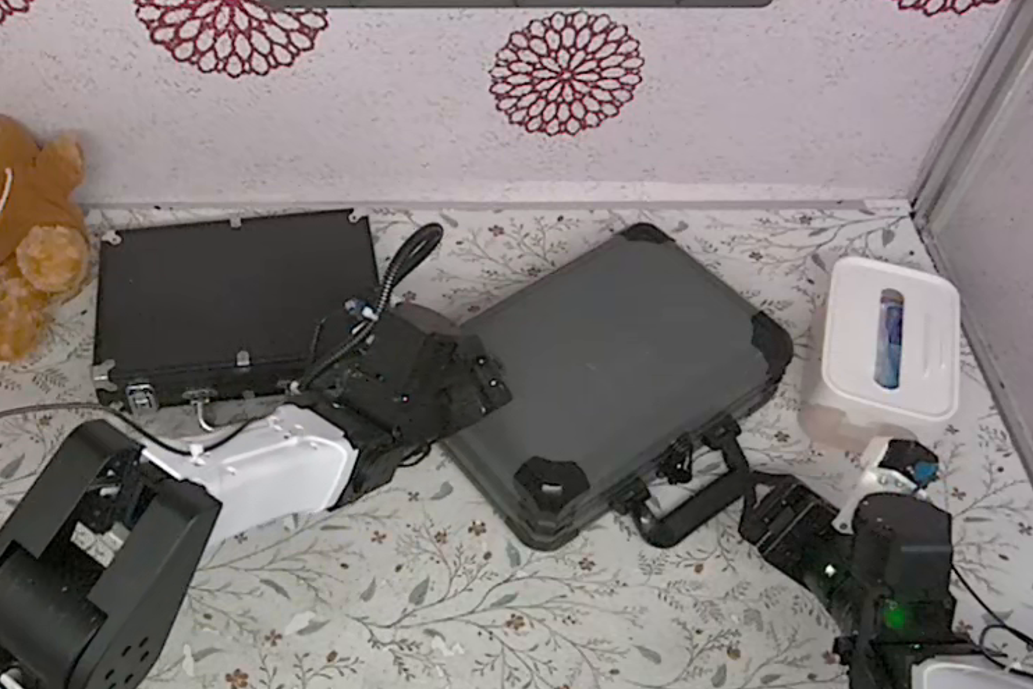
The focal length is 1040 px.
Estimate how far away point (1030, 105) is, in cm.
110.1
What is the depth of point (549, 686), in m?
0.883
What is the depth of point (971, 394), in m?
1.089
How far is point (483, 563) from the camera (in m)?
0.954
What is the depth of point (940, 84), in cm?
115.3
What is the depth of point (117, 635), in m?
0.510
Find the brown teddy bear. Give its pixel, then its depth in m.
(22, 240), 1.004 m
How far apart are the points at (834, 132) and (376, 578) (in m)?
0.752
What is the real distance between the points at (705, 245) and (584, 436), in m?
0.383
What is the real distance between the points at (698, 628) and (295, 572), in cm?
36.2
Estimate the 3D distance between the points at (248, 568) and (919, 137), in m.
0.905
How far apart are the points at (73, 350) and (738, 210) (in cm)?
79.3
